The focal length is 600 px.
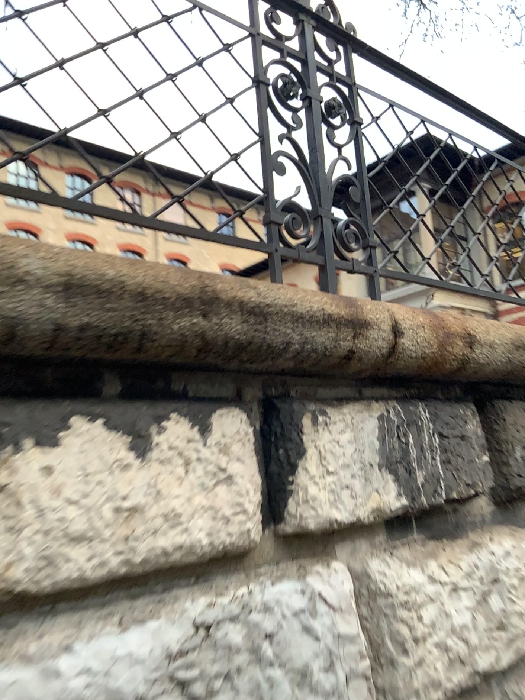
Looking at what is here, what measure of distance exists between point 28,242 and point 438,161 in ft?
5.70

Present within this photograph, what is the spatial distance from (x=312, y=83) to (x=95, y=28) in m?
0.73

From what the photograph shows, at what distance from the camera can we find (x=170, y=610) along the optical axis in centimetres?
112

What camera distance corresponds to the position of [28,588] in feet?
3.17

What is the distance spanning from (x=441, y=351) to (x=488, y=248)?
952 mm

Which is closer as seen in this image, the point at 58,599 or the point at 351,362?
the point at 58,599

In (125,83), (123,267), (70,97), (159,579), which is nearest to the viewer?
(123,267)

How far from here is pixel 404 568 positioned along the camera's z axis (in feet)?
4.97

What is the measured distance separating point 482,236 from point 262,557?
1.66m

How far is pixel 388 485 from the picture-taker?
61.5 inches

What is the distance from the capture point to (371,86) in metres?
2.09

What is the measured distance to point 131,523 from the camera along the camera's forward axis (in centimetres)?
109

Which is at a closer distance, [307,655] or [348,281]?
[307,655]

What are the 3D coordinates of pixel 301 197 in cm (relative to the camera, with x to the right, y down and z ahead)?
(11, -44, 175)

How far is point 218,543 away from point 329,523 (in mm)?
312

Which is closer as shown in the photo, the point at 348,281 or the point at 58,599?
the point at 58,599

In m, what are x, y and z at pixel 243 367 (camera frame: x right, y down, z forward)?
(-0.04, 0.04, 1.33)

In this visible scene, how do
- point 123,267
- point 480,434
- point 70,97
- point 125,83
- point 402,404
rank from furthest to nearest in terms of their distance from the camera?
point 480,434 > point 402,404 > point 125,83 > point 70,97 > point 123,267

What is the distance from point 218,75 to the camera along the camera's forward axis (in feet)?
5.26

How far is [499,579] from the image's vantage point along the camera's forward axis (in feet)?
5.76

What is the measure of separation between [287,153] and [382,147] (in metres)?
0.48

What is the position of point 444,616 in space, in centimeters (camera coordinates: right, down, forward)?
(46, 68, 154)

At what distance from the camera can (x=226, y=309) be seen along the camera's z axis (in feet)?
3.91
